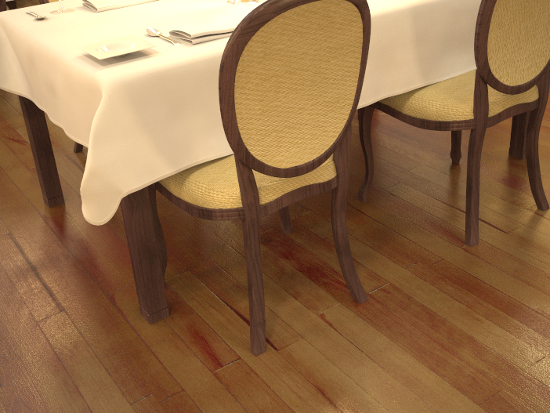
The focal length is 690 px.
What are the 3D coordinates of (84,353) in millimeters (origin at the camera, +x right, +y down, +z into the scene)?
(-529, 408, 1937)

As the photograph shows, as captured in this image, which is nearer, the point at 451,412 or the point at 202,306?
the point at 451,412

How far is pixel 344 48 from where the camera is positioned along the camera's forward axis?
1.66 meters

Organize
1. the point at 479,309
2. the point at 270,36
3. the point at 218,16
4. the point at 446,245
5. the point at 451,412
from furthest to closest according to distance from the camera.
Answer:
1. the point at 446,245
2. the point at 218,16
3. the point at 479,309
4. the point at 451,412
5. the point at 270,36

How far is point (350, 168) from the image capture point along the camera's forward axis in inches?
112

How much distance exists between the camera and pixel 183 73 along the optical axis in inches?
68.8

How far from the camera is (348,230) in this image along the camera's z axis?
2.42m

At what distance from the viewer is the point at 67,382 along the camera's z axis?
184 centimetres

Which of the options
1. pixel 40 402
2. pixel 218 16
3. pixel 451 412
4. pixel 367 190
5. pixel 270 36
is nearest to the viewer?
pixel 270 36

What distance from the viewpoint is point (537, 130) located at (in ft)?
7.64

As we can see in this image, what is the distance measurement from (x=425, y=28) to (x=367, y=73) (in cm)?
26

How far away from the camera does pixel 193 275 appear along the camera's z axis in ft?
7.34

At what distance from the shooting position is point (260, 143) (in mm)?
1644

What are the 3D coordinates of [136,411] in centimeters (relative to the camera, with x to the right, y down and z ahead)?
(-34, 51, 174)

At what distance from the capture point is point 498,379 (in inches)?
69.1

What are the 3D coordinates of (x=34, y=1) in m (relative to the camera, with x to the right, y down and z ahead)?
(-2.20, -1.87, 6.25)

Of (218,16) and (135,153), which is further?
(218,16)

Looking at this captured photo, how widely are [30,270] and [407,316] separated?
124 centimetres

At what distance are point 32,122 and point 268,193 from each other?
121cm

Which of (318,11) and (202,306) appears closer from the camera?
(318,11)

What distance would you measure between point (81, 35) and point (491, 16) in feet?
3.86

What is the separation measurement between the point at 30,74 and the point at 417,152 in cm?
159

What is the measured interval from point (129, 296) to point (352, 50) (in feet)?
3.39
